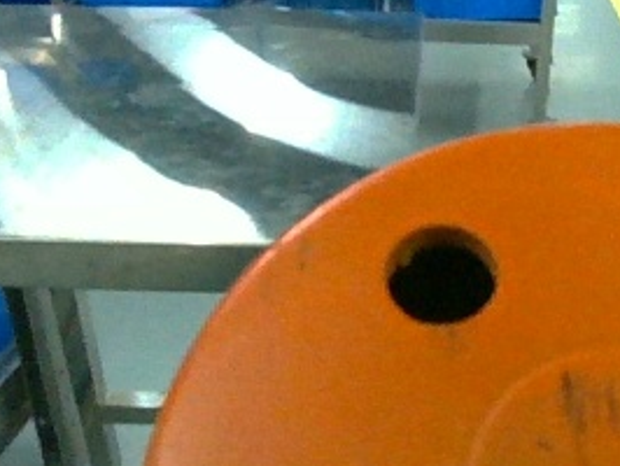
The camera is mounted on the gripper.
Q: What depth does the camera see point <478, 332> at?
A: About 7.7 centimetres from the camera.
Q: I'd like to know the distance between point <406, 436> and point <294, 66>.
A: My estimate is 92.5 centimetres.
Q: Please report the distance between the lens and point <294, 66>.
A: It's about 98.0 centimetres away.
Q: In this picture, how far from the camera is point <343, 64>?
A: It's about 98.4 centimetres away.
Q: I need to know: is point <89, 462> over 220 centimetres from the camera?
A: Nope.
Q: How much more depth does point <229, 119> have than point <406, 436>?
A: Looks like 76.3 centimetres.
